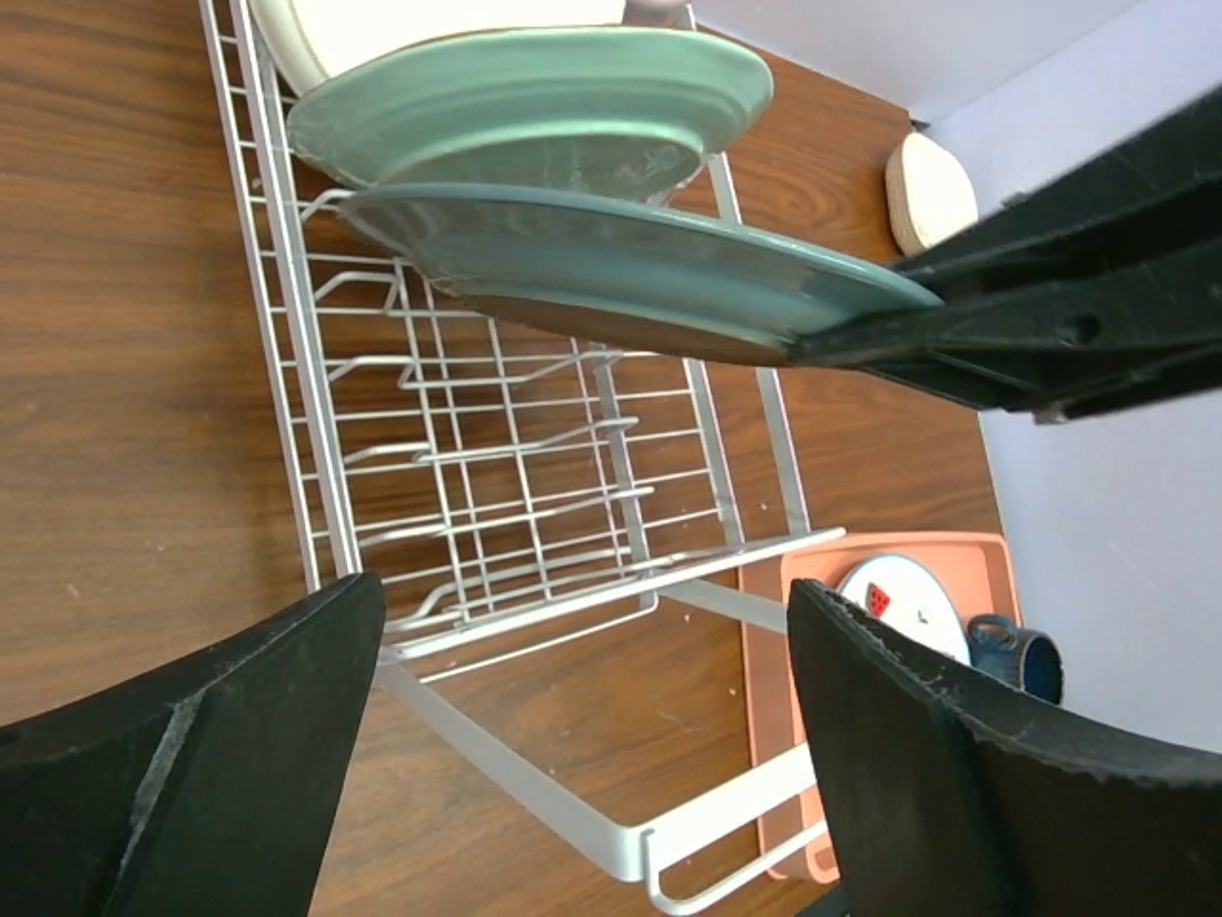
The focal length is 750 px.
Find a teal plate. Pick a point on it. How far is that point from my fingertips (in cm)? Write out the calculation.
Where the fingertips would meet: at (582, 587), depth ≈ 14.8 cm
Teal plate: at (617, 113), depth ≈ 25.6 cm
Ahead = object depth - fingertip depth = 25.6 - 14.8 = 10.8 cm
Right of the fingertips ≈ 0.6 cm
Down from the fingertips ≈ -14.6 cm
Total distance = √(ahead² + right² + down²) = √(10.8² + 0.6² + (-14.6)²) = 18.2 cm
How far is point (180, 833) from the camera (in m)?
0.079
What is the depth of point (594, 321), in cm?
23.9
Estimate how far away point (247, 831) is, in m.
0.093
